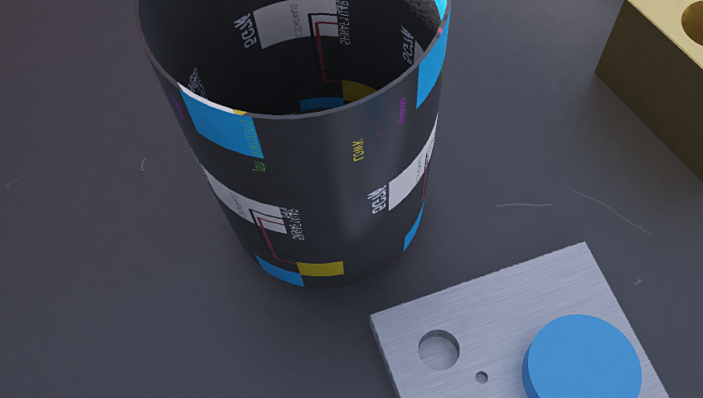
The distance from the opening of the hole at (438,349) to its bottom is 0.9 cm.
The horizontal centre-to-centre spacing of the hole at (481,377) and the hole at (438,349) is 1.8 cm.
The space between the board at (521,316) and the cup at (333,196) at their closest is 1.7 cm.
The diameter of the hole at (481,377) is 0.5 cm.
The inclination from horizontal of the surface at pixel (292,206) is 89°.
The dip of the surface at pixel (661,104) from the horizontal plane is 90°.
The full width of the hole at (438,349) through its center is 1.5 cm.
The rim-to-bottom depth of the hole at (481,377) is 0.4 cm.
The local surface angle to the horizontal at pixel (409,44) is 89°.
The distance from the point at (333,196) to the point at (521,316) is 9.9 cm.
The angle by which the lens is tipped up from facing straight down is 27°.
